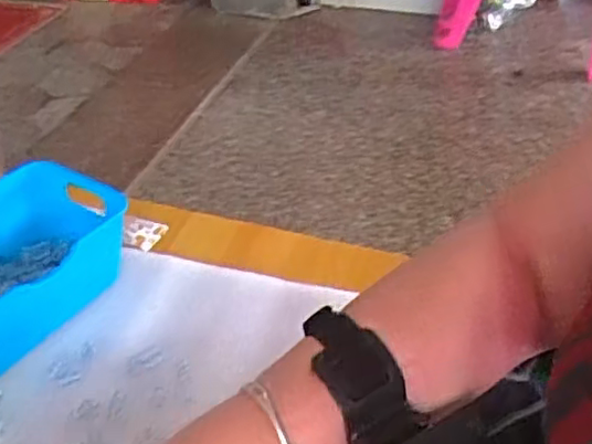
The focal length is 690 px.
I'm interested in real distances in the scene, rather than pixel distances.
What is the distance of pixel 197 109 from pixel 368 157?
49.0 cm

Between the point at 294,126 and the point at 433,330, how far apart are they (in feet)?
4.35

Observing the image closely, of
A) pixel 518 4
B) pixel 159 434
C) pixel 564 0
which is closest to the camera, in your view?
pixel 159 434

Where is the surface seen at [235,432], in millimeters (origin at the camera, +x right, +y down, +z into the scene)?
(-27, 95, 322)

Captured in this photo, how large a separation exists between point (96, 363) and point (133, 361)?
0.02 meters

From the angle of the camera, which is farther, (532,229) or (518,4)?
(518,4)

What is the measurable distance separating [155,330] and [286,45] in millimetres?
1653

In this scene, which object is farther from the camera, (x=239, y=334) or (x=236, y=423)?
(x=239, y=334)

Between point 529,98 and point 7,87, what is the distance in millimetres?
1350

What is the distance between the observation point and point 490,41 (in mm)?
1909

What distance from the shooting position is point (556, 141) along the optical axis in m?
1.53

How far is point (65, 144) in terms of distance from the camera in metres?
1.57

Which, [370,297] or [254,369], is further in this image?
[254,369]

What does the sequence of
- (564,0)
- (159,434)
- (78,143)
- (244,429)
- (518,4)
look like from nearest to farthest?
(244,429), (159,434), (78,143), (518,4), (564,0)

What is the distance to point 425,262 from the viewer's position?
0.37 m

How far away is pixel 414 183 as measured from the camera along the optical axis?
4.667ft

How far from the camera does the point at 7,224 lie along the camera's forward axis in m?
0.52

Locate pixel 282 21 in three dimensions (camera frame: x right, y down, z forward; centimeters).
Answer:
(-4.4, -63.6, 214.0)

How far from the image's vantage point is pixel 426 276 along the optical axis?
36.0 centimetres

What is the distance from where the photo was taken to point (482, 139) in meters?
1.53

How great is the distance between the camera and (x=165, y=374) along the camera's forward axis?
44.6 centimetres

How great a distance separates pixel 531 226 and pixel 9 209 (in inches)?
14.80

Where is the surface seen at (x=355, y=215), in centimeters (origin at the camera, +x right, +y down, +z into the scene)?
(11.6, -1.5, 135.9)
